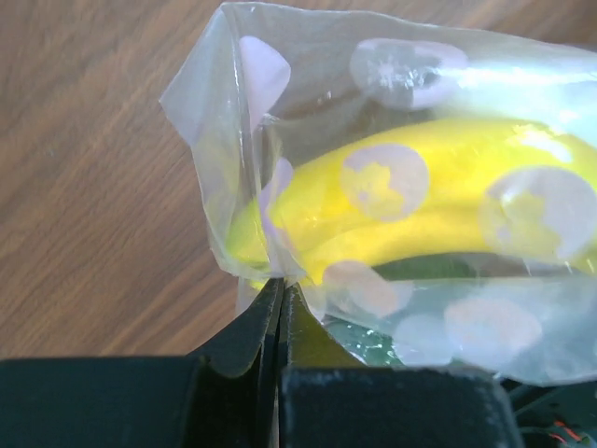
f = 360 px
Query: Give the depth of the spot at (195, 335) relative to the camera. I need it in centimetres. Leave out the unit.
Result: 25.9
Query: Give the depth of the spot at (43, 28) relative to the camera. I need it in centimetres. Leave out the unit.
Result: 17.0
Query: Give the depth of the spot at (58, 140) relative to the camera. I need it in centimetres. Leave out the unit.
Result: 19.3
